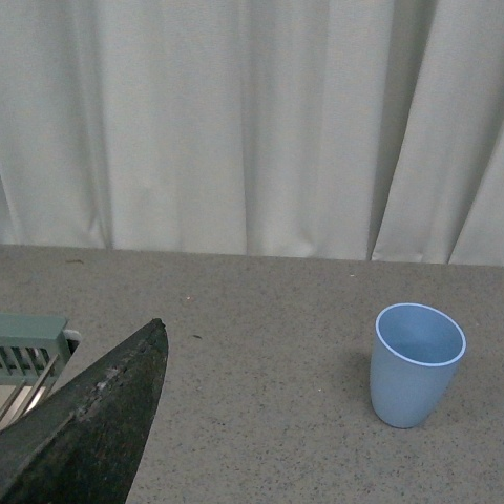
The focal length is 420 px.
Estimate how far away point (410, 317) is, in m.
0.406
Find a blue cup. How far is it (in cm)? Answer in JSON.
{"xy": [417, 363], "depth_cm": 33.8}
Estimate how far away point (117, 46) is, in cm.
50.7
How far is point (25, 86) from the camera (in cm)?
53.3
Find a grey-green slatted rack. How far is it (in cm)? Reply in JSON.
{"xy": [12, 349], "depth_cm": 48.3}
